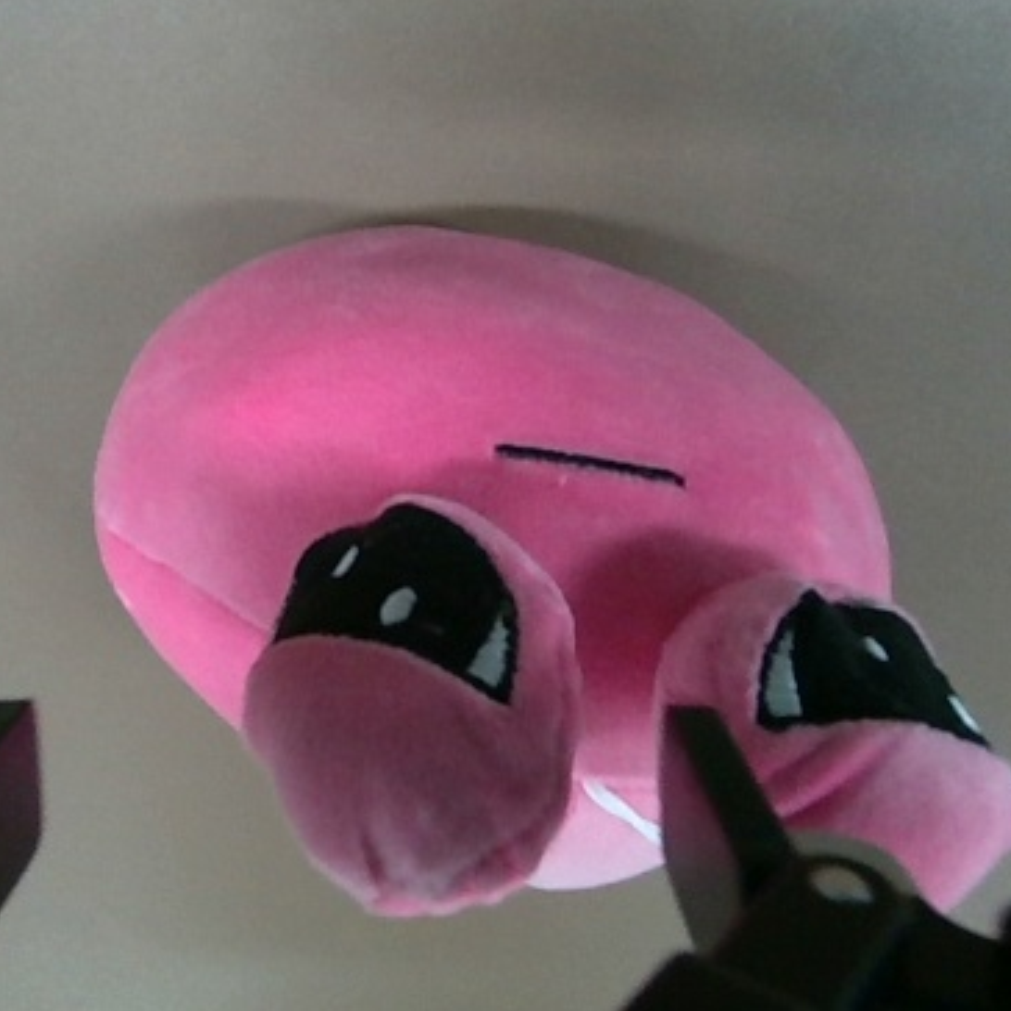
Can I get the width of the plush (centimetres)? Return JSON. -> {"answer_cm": 16.3}
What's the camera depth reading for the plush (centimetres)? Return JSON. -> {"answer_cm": 17.6}
